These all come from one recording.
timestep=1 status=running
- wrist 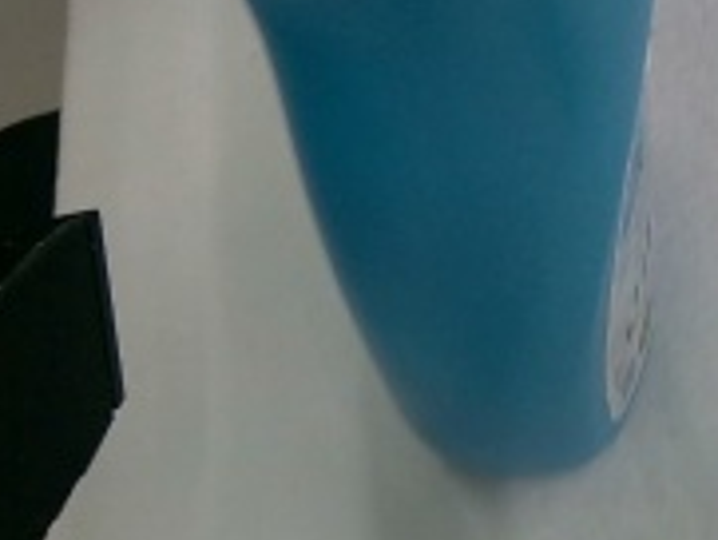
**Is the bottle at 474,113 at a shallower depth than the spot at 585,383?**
Yes

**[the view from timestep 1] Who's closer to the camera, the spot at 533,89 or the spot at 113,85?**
spot at 533,89

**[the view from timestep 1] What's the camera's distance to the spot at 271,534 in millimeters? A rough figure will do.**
182

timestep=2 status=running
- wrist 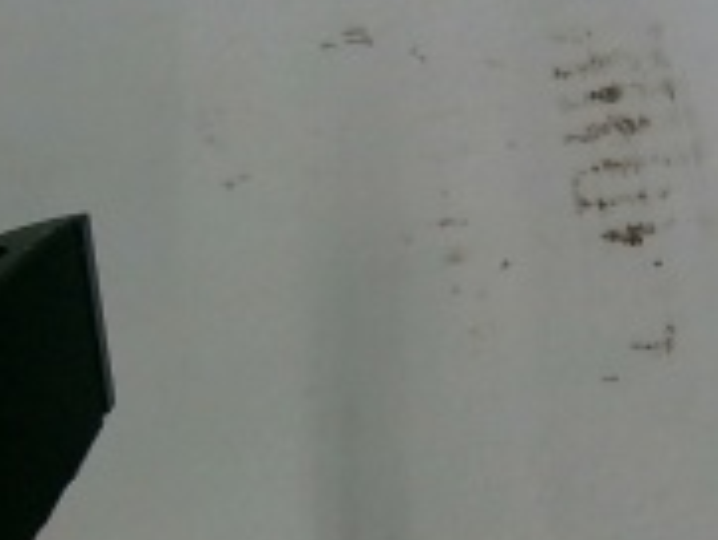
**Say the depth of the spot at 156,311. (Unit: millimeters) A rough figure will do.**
249

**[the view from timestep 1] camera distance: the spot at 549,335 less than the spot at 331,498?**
Yes

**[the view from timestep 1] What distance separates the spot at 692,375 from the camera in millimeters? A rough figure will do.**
173

